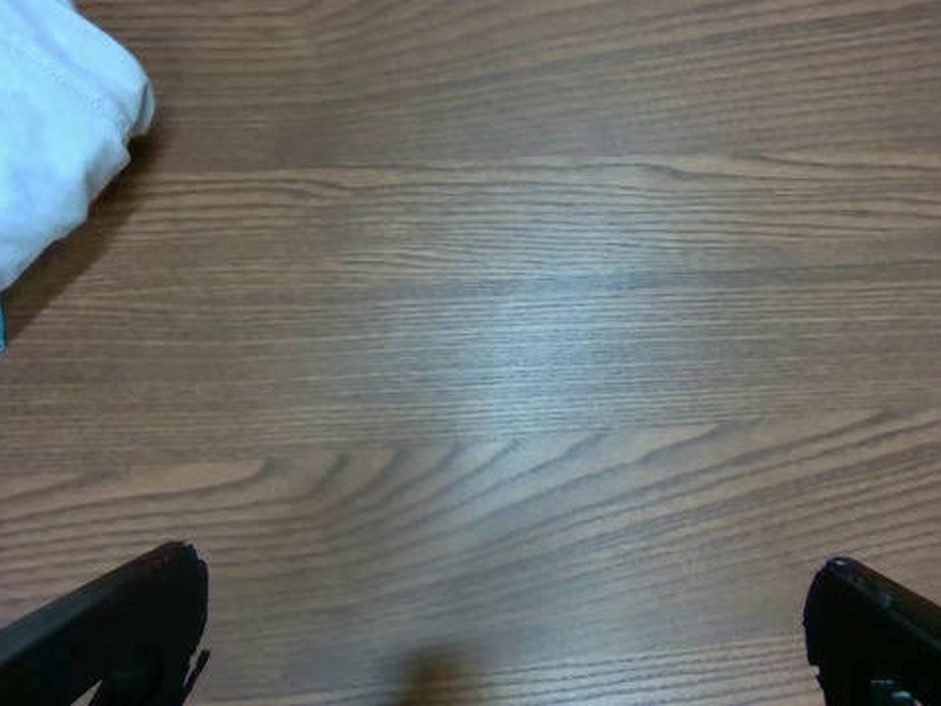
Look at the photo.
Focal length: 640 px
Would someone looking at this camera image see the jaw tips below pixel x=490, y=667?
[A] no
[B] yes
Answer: [A] no
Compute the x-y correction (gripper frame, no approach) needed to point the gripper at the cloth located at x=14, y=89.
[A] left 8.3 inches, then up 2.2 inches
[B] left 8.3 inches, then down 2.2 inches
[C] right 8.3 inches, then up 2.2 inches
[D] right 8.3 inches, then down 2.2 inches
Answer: [A] left 8.3 inches, then up 2.2 inches
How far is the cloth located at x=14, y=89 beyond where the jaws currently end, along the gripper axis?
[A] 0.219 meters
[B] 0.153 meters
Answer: [A] 0.219 meters
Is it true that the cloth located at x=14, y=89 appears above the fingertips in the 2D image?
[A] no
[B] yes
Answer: [B] yes
